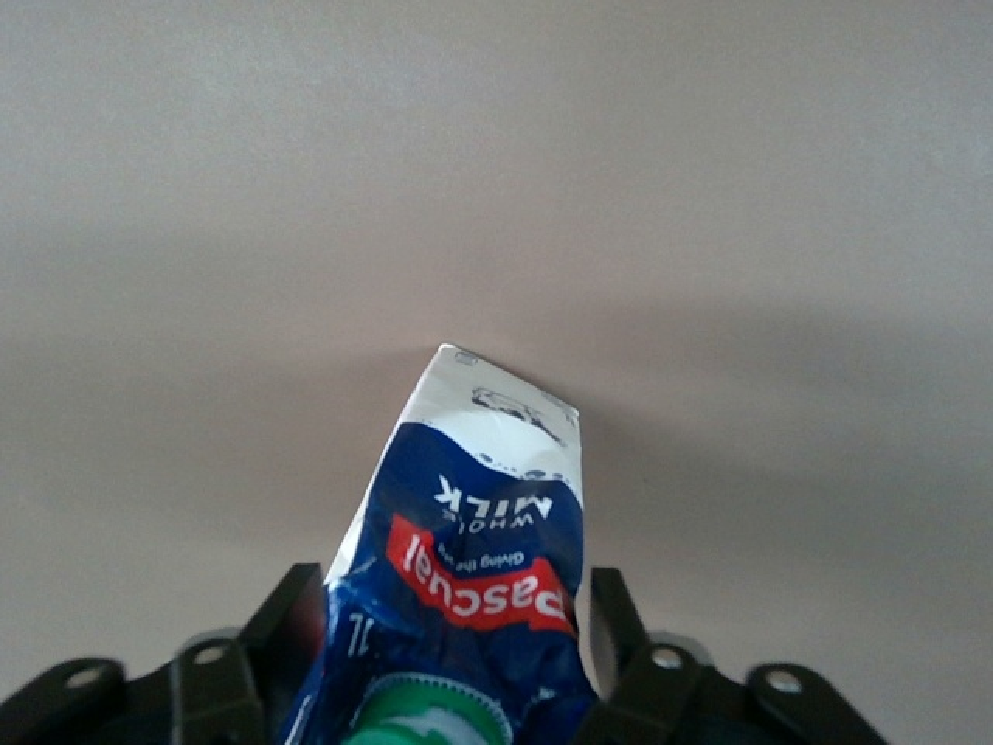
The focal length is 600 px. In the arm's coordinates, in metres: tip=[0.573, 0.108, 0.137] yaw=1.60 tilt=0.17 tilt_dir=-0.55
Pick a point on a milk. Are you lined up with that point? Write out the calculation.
Milk: pixel (474, 520)
Spot straight below the gripper: (501, 423)
Offset right in the image ≈ 0.004 m
Offset up in the image ≈ 0.022 m, ignoring height (the point only appears below the landing spot because of the viewpoint)
Image right, in the arm's axes = (cos(yaw), sin(yaw)) = (cos(1.60), sin(1.60)) = (-0.029, 1.000)
Image up, in the arm's axes = (-sin(yaw), cos(yaw)) = (-1.000, -0.029)
Move = offset right × image right + offset up × image up = 0.004 × (-0.029, 1.000) + 0.022 × (-1.000, -0.029) = (-0.022, 0.003) m
Target = tip + move = (0.573, 0.108) + (-0.022, 0.003) = (0.551, 0.111) m
Distance to move = √((-0.022)² + 0.003²) = 0.022 m
Lined up (within 0.02 m)? 0.022 ≥ 0.02, so no
